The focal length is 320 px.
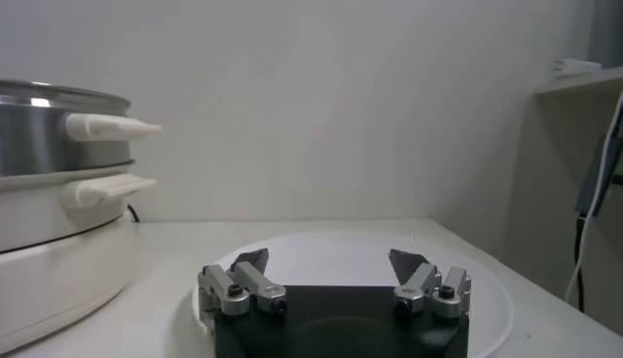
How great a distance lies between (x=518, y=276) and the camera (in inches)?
16.05

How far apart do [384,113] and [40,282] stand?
0.59 meters

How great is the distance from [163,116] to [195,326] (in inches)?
18.86

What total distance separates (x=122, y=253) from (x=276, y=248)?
0.626 feet

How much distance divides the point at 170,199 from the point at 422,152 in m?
0.55

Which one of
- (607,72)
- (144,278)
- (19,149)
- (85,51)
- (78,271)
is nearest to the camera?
(19,149)

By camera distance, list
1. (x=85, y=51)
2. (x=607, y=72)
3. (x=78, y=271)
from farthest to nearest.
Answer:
(x=85, y=51), (x=607, y=72), (x=78, y=271)

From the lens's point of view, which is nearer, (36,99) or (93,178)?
(36,99)

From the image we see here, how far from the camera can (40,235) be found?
0.870 feet

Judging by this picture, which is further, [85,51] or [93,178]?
[85,51]

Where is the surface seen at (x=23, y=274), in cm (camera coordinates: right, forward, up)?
(-23.5, 25.5, -7.6)

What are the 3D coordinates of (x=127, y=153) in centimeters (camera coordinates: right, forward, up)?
(-21.2, 35.6, 3.1)

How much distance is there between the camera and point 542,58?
0.67 m

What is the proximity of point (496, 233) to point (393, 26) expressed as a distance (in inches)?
20.34

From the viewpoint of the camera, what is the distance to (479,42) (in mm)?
653

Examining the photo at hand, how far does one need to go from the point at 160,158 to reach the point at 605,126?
3.192ft

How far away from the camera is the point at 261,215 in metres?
0.69

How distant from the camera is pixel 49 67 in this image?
626 mm

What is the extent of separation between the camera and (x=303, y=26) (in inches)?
24.51

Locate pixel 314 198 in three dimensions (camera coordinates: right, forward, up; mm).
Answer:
(0, 688, -40)

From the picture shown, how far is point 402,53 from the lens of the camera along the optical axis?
0.64 m

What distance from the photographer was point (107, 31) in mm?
615

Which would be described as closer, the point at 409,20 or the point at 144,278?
the point at 144,278
